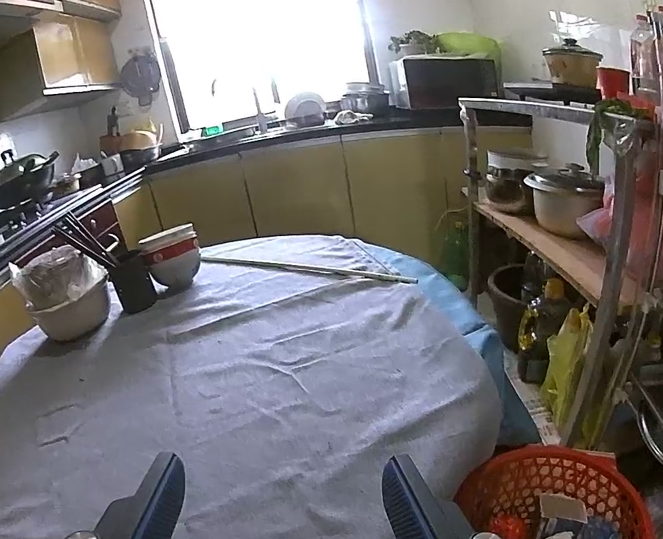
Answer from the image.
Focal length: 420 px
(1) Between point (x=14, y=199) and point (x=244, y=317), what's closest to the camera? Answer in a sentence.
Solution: I'd say point (x=244, y=317).
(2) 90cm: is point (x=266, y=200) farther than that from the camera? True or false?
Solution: true
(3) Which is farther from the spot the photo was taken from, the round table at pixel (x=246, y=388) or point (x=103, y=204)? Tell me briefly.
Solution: Farther: point (x=103, y=204)
